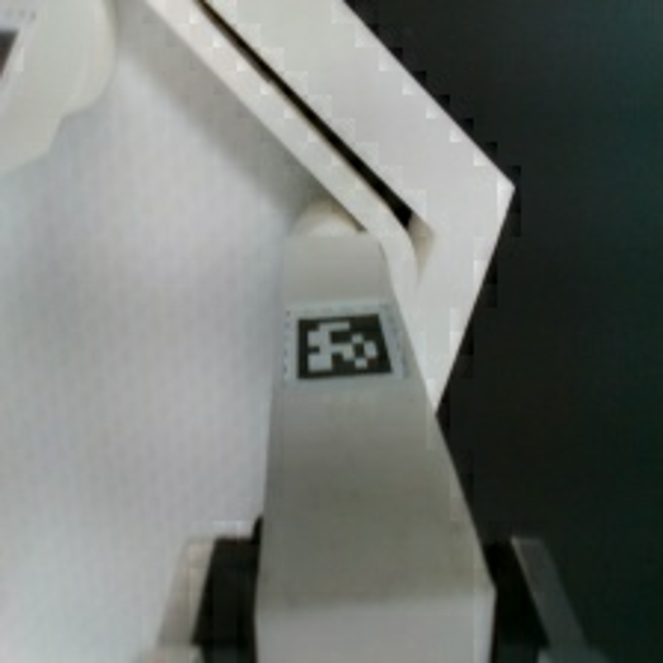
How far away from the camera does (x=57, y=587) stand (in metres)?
0.199

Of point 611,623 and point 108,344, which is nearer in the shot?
point 108,344

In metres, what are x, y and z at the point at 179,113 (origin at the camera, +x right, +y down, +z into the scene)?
(-0.058, -0.044, 0.172)

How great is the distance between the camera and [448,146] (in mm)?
159

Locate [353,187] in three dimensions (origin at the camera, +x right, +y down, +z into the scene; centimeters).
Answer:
(0.6, -2.6, 15.8)

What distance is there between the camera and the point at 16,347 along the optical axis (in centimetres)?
18.0

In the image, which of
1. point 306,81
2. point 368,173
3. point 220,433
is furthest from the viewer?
point 220,433

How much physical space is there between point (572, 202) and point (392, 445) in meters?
0.150

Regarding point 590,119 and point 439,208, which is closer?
point 439,208

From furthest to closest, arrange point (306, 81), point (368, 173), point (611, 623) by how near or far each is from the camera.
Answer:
point (611, 623)
point (368, 173)
point (306, 81)

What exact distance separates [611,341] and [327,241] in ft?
0.448

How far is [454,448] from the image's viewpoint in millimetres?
210

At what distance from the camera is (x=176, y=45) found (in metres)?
0.168

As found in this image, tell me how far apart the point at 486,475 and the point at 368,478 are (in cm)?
15.3

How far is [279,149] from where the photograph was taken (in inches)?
7.02

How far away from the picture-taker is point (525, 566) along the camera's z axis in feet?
0.272

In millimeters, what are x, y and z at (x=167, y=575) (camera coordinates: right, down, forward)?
(-73, 61, 203)

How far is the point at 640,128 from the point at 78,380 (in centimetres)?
23.5

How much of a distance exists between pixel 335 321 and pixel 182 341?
0.331 ft

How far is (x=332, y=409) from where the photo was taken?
8.8cm

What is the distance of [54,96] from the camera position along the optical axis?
13.2 cm

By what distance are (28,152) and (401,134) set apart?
110 millimetres

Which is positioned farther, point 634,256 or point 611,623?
point 611,623
